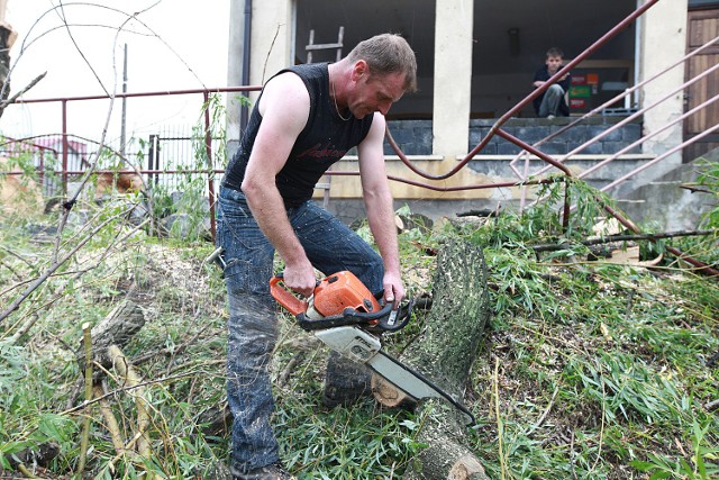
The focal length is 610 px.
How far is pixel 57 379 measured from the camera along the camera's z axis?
3.26 metres

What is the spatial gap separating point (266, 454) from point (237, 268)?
80 cm

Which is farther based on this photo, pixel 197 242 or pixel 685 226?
pixel 685 226

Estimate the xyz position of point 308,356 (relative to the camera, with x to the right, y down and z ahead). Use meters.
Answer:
(-0.27, 0.62, 3.22)

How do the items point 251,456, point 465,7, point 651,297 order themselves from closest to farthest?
point 251,456 < point 651,297 < point 465,7

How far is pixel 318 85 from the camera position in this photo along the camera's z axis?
2.46 metres

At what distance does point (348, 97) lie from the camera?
8.21ft

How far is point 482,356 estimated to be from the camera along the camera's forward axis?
329 centimetres

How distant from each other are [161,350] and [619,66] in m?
8.93

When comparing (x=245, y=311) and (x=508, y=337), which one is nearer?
(x=245, y=311)

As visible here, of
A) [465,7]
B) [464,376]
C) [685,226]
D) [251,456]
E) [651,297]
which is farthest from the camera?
[465,7]

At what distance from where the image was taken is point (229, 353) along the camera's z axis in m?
2.63

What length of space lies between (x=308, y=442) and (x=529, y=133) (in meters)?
6.02

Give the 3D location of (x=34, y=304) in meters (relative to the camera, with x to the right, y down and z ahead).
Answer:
(-1.73, 0.34, 3.23)

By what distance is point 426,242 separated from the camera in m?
4.51

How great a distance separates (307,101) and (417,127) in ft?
20.2

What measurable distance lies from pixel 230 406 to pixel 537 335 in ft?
5.62

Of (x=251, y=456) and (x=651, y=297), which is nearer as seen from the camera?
(x=251, y=456)

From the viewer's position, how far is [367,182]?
2.86 metres

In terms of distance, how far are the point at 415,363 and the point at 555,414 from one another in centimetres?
73

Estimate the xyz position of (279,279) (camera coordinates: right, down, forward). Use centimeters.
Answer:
(-34, 17, 259)

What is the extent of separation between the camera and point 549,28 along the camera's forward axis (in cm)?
1140

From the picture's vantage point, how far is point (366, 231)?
177 inches
